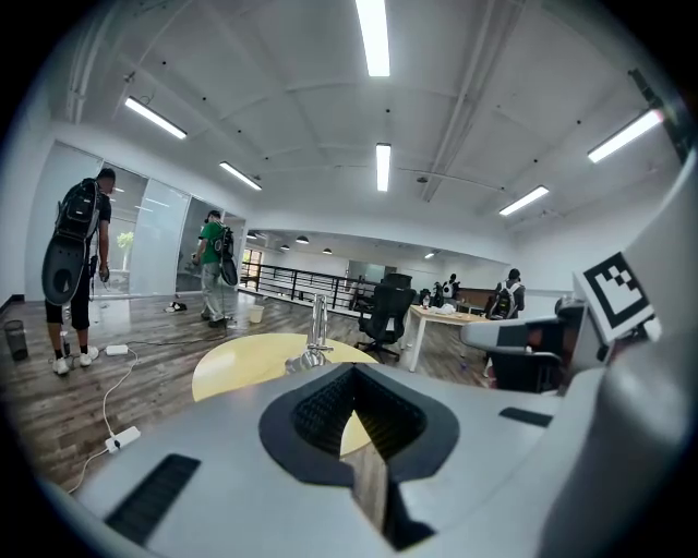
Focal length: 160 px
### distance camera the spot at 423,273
5.62 metres.

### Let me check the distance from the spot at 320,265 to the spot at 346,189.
2.74 metres.

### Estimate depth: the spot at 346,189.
4.25 metres.

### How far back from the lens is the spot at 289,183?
4.51 metres.

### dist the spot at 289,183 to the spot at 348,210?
2.16 metres.

